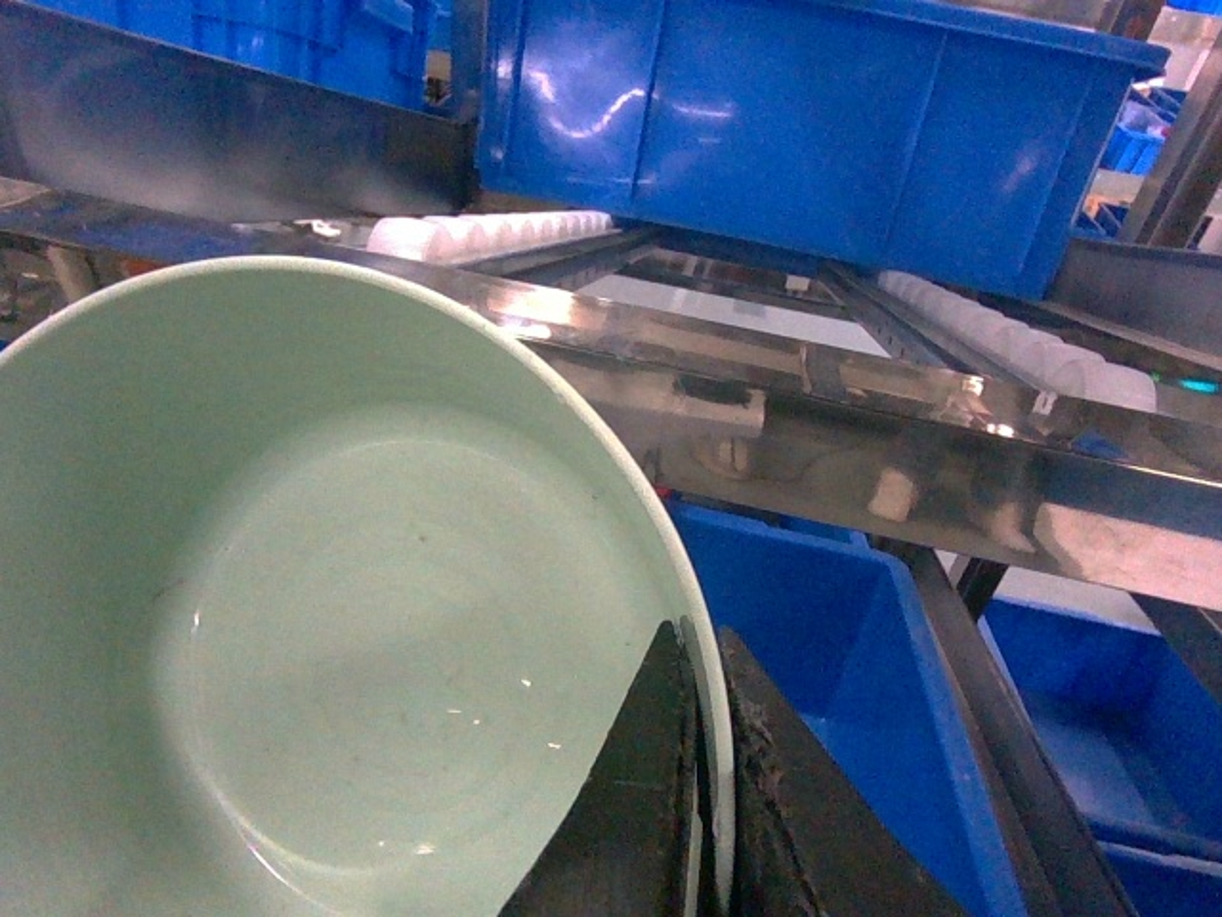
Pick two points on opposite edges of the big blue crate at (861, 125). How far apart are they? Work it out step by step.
Actual size ≈ 48.5 cm
Edges: (489, 52), (1092, 171)
Size in the image = √((1092 - 489)² + (171 - 52)²) = 615 px
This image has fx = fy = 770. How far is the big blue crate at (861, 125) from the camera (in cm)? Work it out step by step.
Depth = focal length × actual size / size in the image = 770 × 48.5 / 615 = 60.7 cm
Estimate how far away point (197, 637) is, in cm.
13.2
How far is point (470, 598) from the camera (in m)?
0.125
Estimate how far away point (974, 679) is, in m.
0.774
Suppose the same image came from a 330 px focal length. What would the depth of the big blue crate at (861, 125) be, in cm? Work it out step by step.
Depth = focal length × actual size / size in the image = 330 × 48.5 / 615 = 26.0 cm
